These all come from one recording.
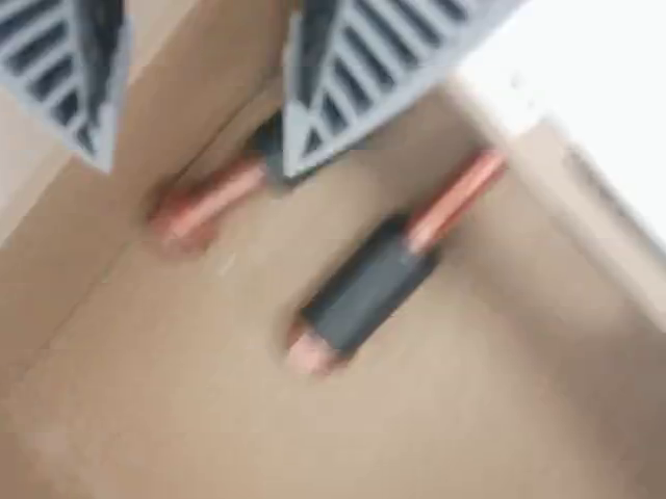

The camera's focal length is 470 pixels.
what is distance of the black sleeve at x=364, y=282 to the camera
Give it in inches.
Around 7.2 inches.
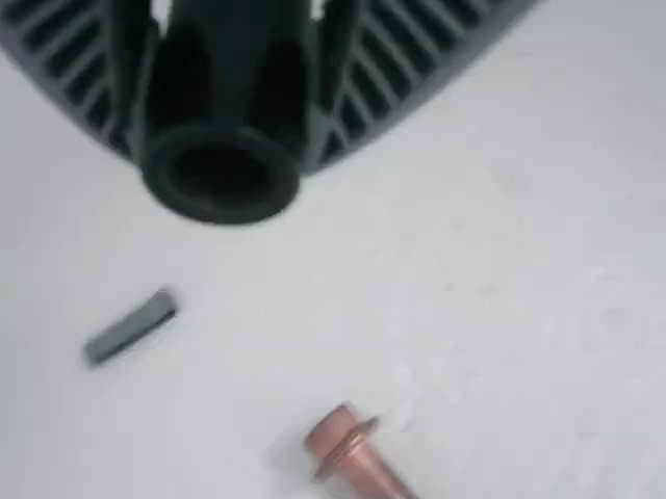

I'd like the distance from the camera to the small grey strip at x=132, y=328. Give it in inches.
The camera is 9.8 inches from the small grey strip at x=132, y=328.
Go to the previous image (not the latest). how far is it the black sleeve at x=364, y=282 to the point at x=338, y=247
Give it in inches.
Around 1.0 inches, point to point.
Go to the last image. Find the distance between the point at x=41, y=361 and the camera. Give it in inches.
Somewhere near 9.6 inches.
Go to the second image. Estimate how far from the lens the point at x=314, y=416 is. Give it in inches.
10.8 inches.
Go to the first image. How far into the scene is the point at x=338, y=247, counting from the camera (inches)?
About 8.0 inches.
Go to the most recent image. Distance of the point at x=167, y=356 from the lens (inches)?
10.0 inches.
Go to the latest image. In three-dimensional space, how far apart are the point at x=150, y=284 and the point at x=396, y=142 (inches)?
About 5.9 inches.
